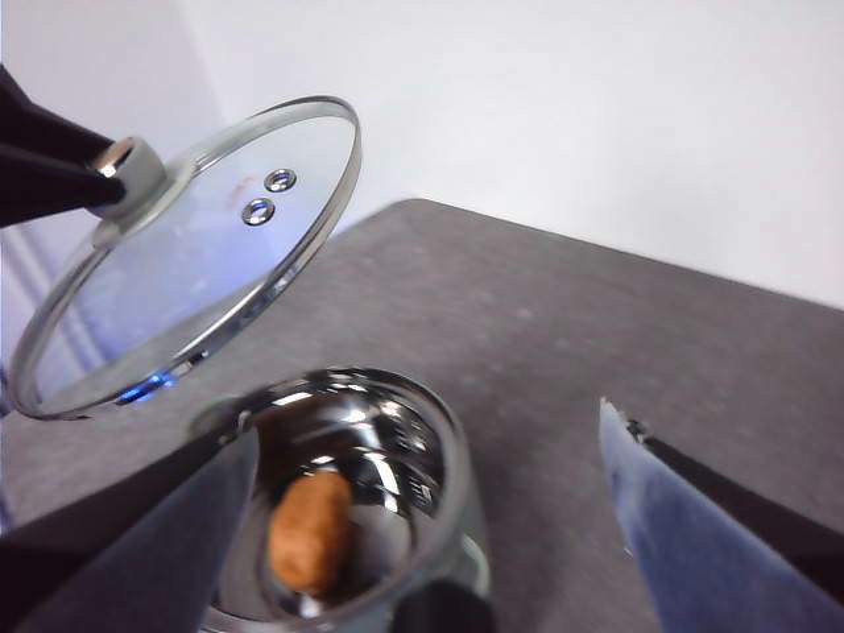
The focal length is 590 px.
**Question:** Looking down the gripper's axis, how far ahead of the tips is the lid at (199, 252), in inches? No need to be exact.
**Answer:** about 6 in

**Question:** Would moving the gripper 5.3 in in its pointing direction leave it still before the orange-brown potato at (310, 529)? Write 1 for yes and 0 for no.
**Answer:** 1

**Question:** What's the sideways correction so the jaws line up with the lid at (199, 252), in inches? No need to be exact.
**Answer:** left 4 in

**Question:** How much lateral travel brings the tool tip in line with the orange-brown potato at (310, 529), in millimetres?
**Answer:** left 89 mm

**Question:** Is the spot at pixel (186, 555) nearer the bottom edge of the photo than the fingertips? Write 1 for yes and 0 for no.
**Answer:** 1

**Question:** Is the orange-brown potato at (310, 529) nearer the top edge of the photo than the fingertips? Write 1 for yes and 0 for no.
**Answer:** 0

